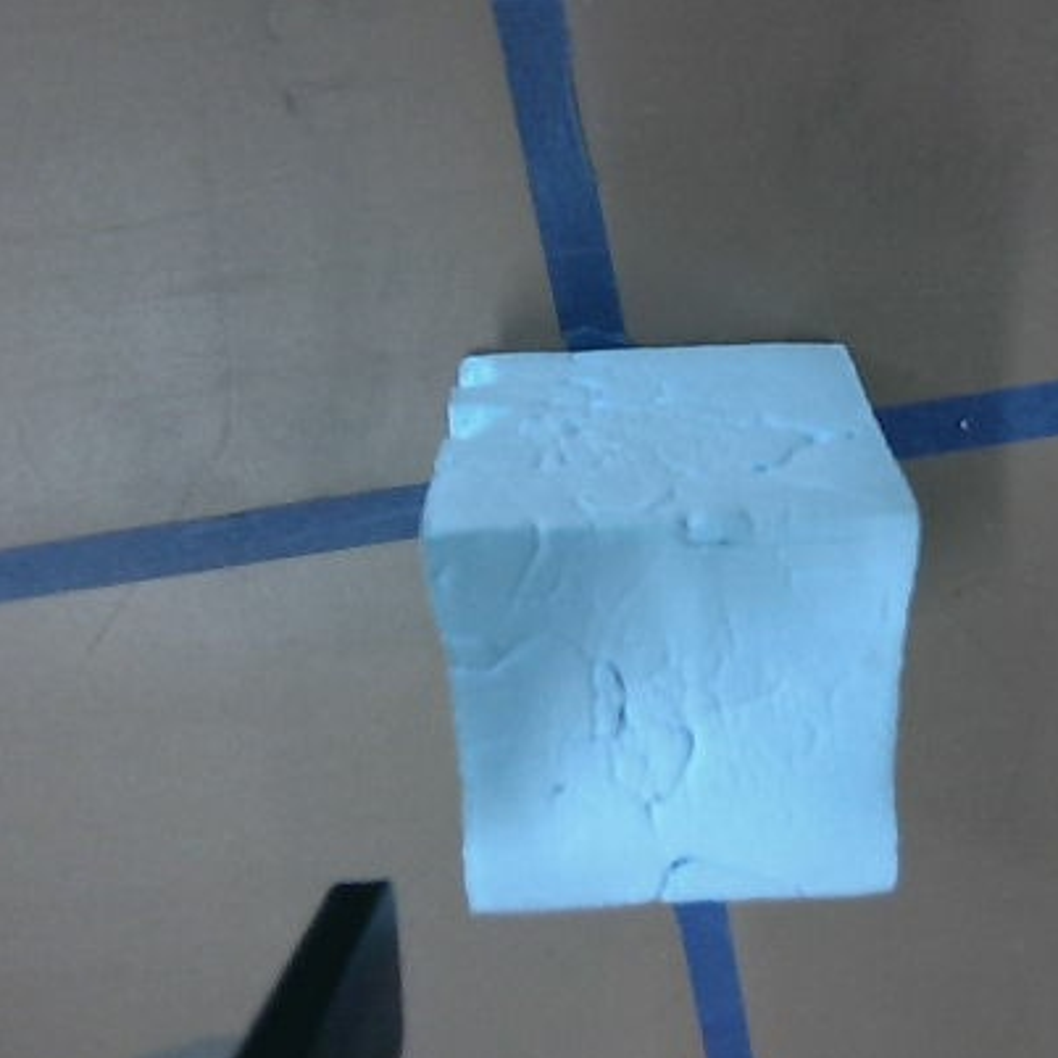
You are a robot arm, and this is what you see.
Question: The block at [669, 532] less wide than 3.1 centimeters? Yes or no?
Answer: no

